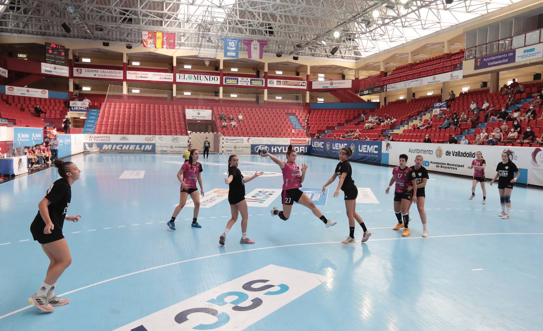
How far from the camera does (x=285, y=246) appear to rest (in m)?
6.77

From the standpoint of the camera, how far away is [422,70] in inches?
1287

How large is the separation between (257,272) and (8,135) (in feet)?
57.6

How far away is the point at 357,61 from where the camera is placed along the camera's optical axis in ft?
146

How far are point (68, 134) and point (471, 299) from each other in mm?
29226

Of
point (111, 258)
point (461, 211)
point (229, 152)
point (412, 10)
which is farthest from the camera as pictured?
point (229, 152)

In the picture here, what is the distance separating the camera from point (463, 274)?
217 inches

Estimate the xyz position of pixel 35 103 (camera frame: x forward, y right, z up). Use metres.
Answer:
(36.44, -23.99, 6.32)

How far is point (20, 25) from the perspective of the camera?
3422 centimetres

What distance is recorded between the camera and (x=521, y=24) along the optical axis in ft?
76.9

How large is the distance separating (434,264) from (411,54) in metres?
34.2

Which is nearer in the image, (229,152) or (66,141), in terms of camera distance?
(66,141)

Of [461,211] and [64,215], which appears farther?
[461,211]

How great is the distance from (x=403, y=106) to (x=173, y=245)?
34503 millimetres

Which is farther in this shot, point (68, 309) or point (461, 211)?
point (461, 211)

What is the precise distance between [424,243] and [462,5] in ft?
89.3

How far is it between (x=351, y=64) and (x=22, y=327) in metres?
44.8

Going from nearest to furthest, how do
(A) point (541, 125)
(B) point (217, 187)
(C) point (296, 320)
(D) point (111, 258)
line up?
(C) point (296, 320) → (D) point (111, 258) → (B) point (217, 187) → (A) point (541, 125)

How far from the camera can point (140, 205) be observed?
34.1 ft

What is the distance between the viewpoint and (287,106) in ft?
144

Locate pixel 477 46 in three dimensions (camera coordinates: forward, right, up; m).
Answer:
(25.67, 14.73, 8.53)

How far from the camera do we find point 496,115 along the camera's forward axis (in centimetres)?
2325

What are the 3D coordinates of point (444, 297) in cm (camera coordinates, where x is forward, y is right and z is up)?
(470, 227, -173)
